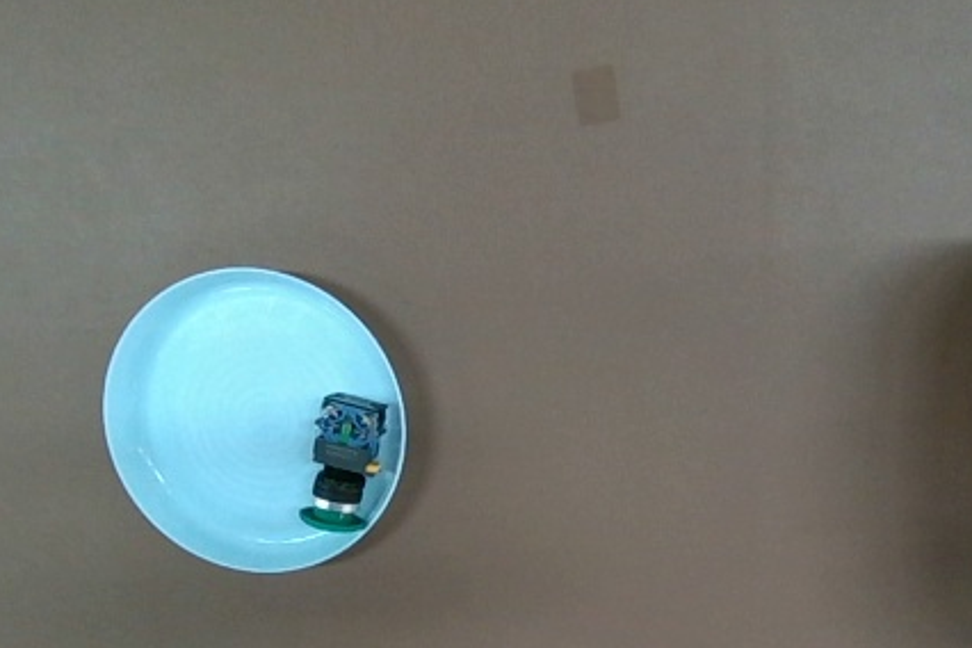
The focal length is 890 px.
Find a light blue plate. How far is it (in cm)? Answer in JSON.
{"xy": [224, 366], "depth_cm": 53.8}
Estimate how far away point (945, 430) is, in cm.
52.0
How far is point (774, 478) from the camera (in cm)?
53.3
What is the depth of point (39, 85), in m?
0.511
